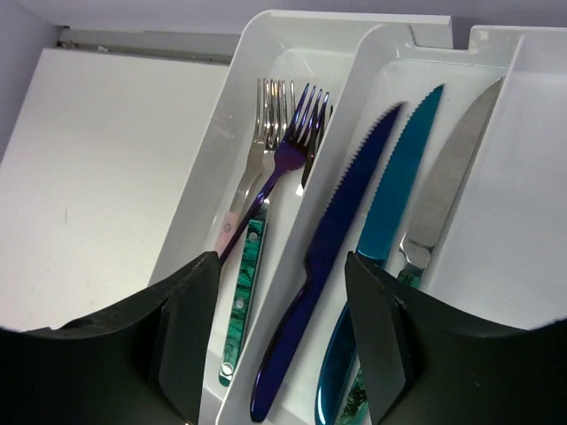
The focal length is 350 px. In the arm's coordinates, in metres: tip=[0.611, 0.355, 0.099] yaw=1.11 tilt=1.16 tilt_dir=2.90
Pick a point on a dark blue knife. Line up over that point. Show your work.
Dark blue knife: at (341, 226)
Going straight down, the gripper lands at: (340, 273)
Error right in the picture ≈ 0.003 m
Error up in the picture ≈ 0.028 m
Picture right, in the arm's axes = (cos(yaw), sin(yaw)) = (cos(1.11), sin(1.11)) = (0.445, 0.896)
Picture up, in the arm's axes = (-sin(yaw), cos(yaw)) = (-0.896, 0.445)
Move = error right × picture right + error up × picture up = 0.003 × (0.445, 0.896) + 0.028 × (-0.896, 0.445) = (-0.024, 0.015) m
Target = tip + move = (0.611, 0.355) + (-0.024, 0.015) = (0.587, 0.370) m
Length of the move = √((-0.024)² + 0.015²) = 0.028 m
Already lined up (within 0.02 m)? 0.028 ≥ 0.02, so no
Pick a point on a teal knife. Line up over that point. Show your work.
Teal knife: at (396, 199)
Going straight down, the gripper lands at: (340, 273)
Error right in the picture ≈ 0.038 m
Error up in the picture ≈ 0.040 m
Picture right, in the arm's axes = (cos(yaw), sin(yaw)) = (cos(1.11), sin(1.11)) = (0.445, 0.896)
Picture up, in the arm's axes = (-sin(yaw), cos(yaw)) = (-0.896, 0.445)
Move = error right × picture right + error up × picture up = 0.038 × (0.445, 0.896) + 0.040 × (-0.896, 0.445) = (-0.019, 0.052) m
Target = tip + move = (0.611, 0.355) + (-0.019, 0.052) = (0.592, 0.407) m
Length of the move = √((-0.019)² + 0.052²) = 0.055 m
Already lined up (within 0.02 m)? 0.055 ≥ 0.02, so no
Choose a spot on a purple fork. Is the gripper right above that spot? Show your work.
Purple fork: at (285, 158)
Going straight down, the gripper lands at: (340, 273)
Error right in the picture ≈ -0.034 m
Error up in the picture ≈ 0.080 m
Picture right, in the arm's axes = (cos(yaw), sin(yaw)) = (cos(1.11), sin(1.11)) = (0.445, 0.896)
Picture up, in the arm's axes = (-sin(yaw), cos(yaw)) = (-0.896, 0.445)
Move = error right × picture right + error up × picture up = -0.034 × (0.445, 0.896) + 0.080 × (-0.896, 0.445) = (-0.087, 0.005) m
Target = tip + move = (0.611, 0.355) + (-0.087, 0.005) = (0.524, 0.360) m
Length of the move = √((-0.087)² + 0.005²) = 0.087 m
Lined up (within 0.02 m)? 0.087 ≥ 0.02, so no
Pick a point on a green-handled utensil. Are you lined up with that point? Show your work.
Green-handled utensil: at (241, 297)
Going straight down, the gripper lands at: (340, 273)
Error right in the picture ≈ -0.071 m
Error up in the picture ≈ -0.015 m
Picture right, in the arm's axes = (cos(yaw), sin(yaw)) = (cos(1.11), sin(1.11)) = (0.445, 0.896)
Picture up, in the arm's axes = (-sin(yaw), cos(yaw)) = (-0.896, 0.445)
Move = error right × picture right + error up × picture up = -0.071 × (0.445, 0.896) + (-0.015) × (-0.896, 0.445) = (-0.018, -0.070) m
Target = tip + move = (0.611, 0.355) + (-0.018, -0.070) = (0.593, 0.285) m
Length of the move = √((-0.018)² + (-0.070)²) = 0.072 m
Lined up (within 0.02 m)? 0.072 ≥ 0.02, so no
